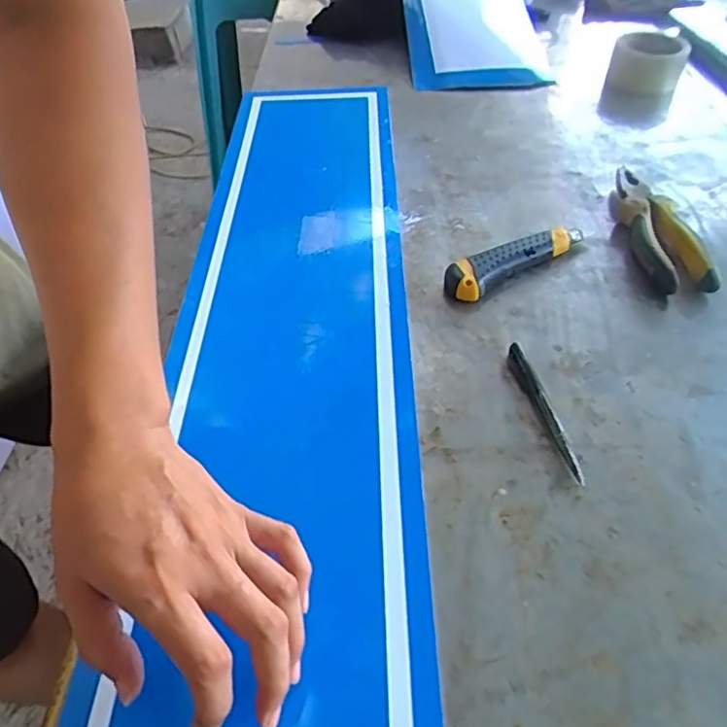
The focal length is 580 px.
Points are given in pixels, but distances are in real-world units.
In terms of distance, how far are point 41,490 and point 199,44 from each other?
1089 millimetres

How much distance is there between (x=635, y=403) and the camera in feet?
1.467

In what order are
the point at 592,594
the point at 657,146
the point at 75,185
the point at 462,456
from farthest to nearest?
the point at 657,146 > the point at 462,456 > the point at 592,594 > the point at 75,185

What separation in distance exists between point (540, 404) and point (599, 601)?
0.145m

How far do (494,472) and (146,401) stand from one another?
0.765 ft

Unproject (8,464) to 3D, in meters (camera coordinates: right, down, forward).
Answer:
(-0.794, 0.225, 1.304)

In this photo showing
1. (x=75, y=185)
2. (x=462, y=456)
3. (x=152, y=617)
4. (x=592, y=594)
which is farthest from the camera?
(x=462, y=456)

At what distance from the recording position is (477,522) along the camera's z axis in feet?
1.249

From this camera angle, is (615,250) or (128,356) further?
(615,250)

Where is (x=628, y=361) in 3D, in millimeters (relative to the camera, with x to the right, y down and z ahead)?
(212, -2, 466)

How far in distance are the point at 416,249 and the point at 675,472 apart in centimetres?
29.8

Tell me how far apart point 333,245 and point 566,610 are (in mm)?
393

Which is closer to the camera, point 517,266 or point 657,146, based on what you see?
point 517,266

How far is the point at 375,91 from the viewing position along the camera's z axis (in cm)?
78.1

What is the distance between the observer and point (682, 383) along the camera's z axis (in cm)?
45.4

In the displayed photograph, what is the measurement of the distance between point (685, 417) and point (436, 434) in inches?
7.31

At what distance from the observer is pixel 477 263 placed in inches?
20.89

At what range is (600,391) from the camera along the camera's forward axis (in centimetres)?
45.0

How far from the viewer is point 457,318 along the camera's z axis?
0.512 metres

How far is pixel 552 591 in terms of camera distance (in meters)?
0.348

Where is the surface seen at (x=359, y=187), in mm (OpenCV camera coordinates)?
(-5, -196, 648)

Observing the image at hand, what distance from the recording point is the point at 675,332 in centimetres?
49.4

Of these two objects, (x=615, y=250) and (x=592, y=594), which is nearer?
(x=592, y=594)
